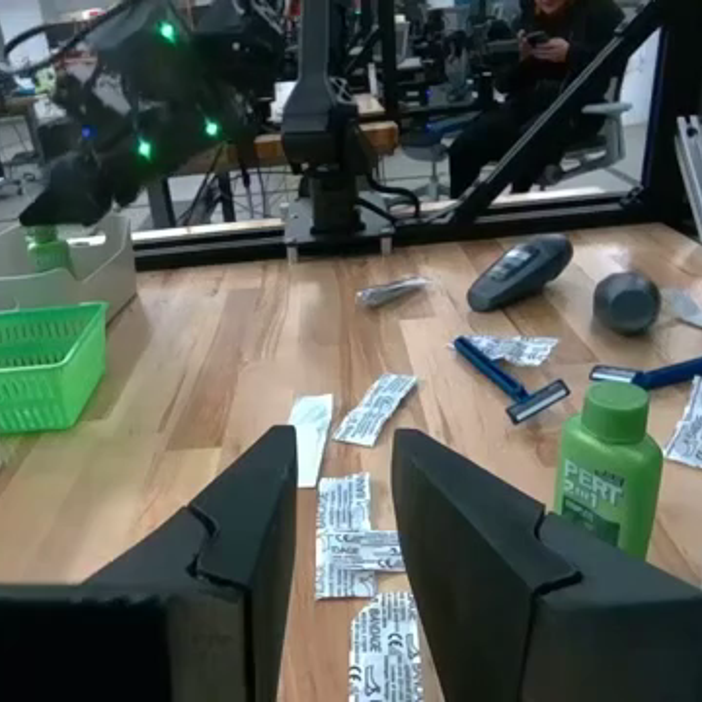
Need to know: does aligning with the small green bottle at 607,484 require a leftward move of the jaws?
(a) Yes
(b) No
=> (b) No
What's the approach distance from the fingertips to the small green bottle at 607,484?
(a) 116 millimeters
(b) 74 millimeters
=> (a) 116 millimeters
